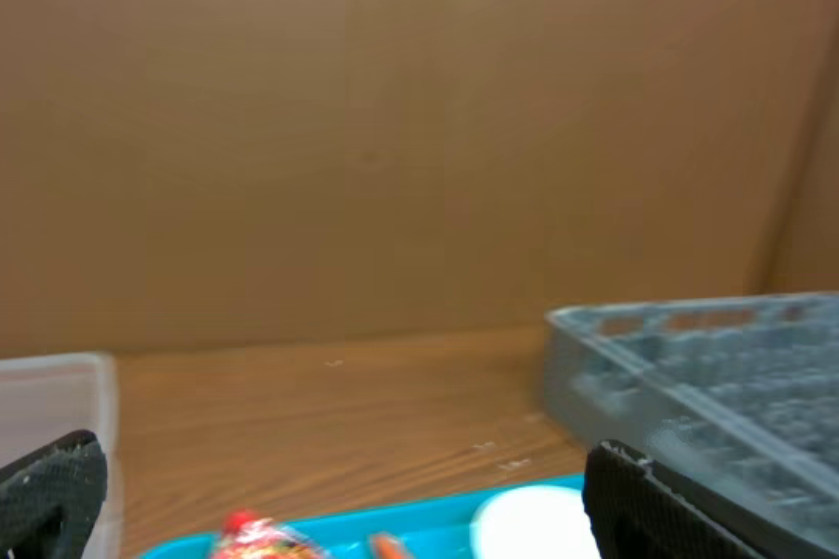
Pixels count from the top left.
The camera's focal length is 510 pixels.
Is the tray located at (x=429, y=522) less than 7 inches from the gripper's fingertips? (Y/N)
N
tool tip to the crinkled red snack wrapper, in tool frame
[inches] Count right and up and forward as positive.
-2.6, -8.7, +6.1
